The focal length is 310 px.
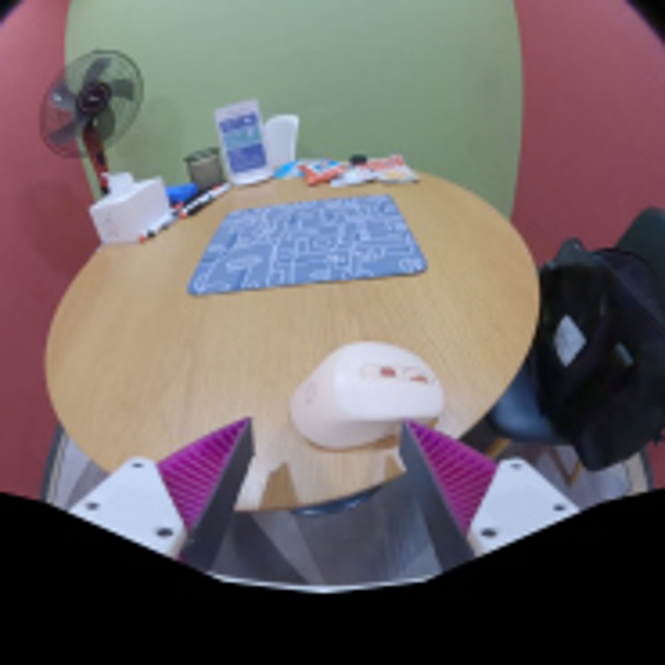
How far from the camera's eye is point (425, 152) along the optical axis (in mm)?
1340

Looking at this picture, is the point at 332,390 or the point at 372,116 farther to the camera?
the point at 372,116

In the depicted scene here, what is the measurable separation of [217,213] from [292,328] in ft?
1.232

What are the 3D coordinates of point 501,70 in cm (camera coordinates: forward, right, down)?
(97.0, 89.0, -130.8)

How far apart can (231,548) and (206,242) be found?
82.4cm

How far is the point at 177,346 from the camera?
0.989 ft

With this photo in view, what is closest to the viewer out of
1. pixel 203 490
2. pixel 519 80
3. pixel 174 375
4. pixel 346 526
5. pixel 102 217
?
pixel 203 490

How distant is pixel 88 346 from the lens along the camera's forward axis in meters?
0.311

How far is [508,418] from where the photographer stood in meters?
0.502

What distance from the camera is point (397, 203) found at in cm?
50.7

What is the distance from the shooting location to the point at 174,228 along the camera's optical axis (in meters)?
0.530

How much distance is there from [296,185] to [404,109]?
1006 millimetres

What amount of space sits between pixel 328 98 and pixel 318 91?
2.42 inches

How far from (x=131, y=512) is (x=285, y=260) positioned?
35.6cm

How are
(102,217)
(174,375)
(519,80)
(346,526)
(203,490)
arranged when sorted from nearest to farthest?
1. (203,490)
2. (174,375)
3. (102,217)
4. (346,526)
5. (519,80)

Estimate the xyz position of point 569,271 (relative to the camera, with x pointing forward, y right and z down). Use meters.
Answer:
(0.443, 0.436, -0.101)

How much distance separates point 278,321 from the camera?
0.317 metres

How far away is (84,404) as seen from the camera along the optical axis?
0.247 meters

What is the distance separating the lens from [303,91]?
1089 millimetres

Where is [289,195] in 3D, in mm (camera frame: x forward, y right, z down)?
(570, -84, -266)

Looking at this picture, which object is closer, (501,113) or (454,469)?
(454,469)

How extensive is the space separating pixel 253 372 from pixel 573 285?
53.6 cm

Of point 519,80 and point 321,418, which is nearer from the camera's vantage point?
point 321,418
